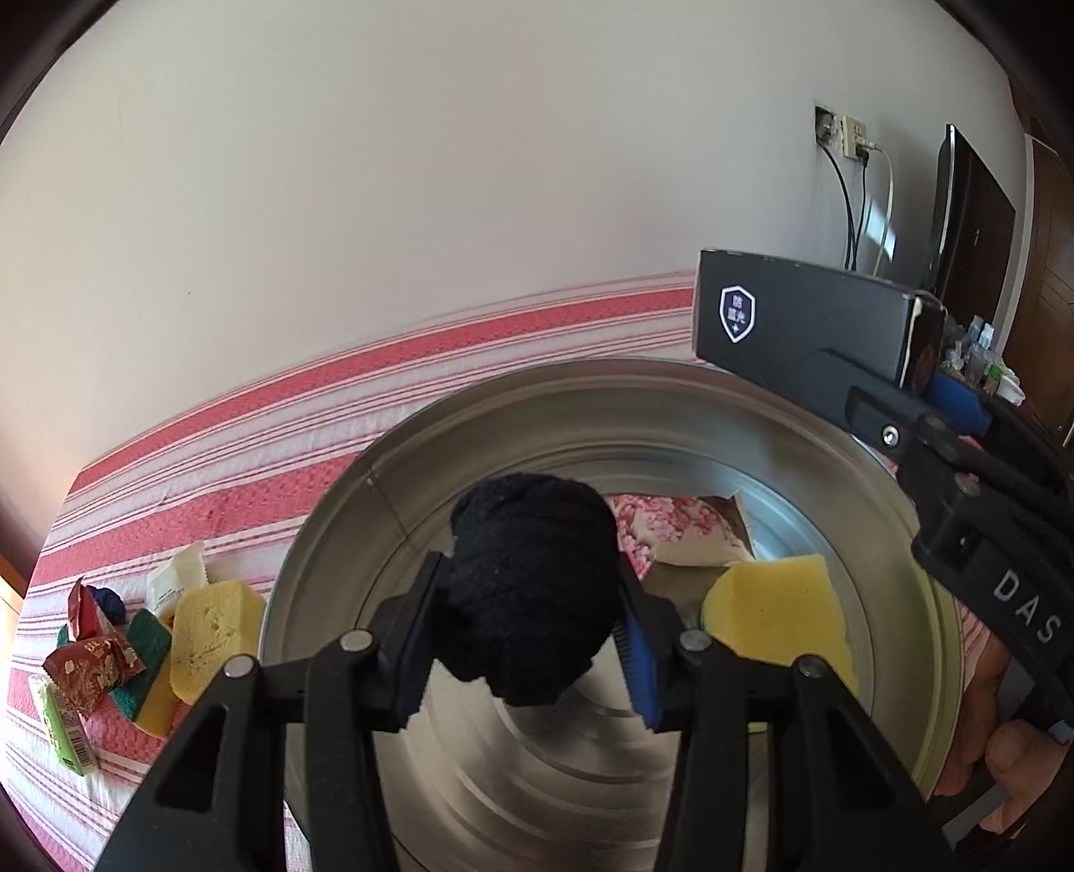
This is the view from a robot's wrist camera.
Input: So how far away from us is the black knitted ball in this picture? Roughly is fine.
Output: Roughly 88 mm
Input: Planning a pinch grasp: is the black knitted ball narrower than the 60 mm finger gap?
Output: Yep
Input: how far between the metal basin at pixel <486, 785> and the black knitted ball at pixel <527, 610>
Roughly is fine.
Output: Roughly 105 mm
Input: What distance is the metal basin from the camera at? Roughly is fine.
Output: Roughly 125 mm
